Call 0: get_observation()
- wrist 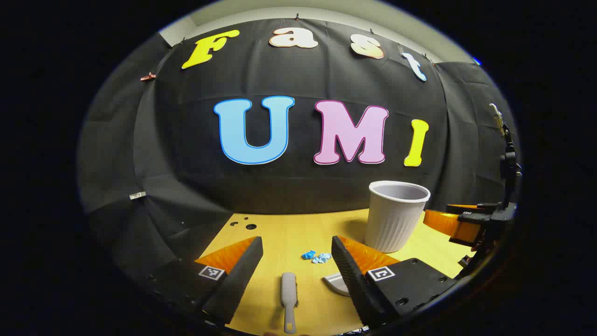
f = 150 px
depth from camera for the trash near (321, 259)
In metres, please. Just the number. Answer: 0.41
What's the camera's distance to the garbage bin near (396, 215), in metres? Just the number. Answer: 0.35
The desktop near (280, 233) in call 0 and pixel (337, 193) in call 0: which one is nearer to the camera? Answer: desktop near (280, 233) in call 0
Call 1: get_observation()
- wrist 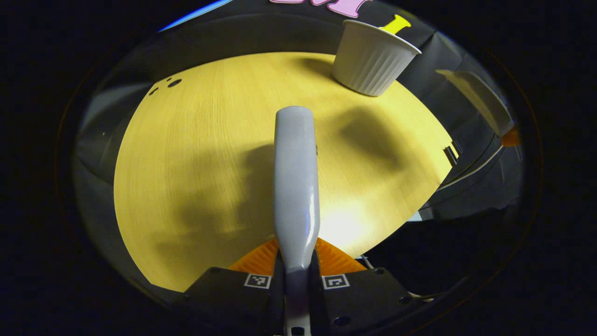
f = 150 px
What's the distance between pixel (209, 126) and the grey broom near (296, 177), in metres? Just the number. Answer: 0.19
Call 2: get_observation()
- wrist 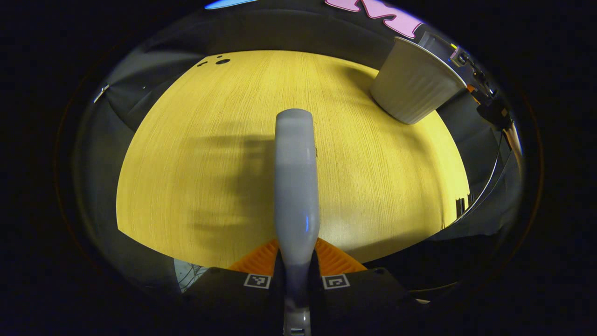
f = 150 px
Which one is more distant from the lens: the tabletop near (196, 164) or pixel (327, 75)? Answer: pixel (327, 75)
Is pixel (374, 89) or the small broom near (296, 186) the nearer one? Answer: small broom near (296, 186)
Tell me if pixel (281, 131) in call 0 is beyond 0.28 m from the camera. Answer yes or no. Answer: Yes
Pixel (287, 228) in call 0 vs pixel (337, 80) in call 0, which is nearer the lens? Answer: pixel (337, 80) in call 0
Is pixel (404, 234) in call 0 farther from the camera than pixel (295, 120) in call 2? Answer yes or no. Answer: Yes
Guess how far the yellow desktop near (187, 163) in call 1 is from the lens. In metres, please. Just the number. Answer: 0.17
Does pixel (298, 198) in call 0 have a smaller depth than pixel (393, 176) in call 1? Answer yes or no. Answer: No
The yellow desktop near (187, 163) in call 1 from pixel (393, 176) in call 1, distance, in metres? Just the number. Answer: 0.33
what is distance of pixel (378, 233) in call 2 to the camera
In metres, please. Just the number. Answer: 0.19
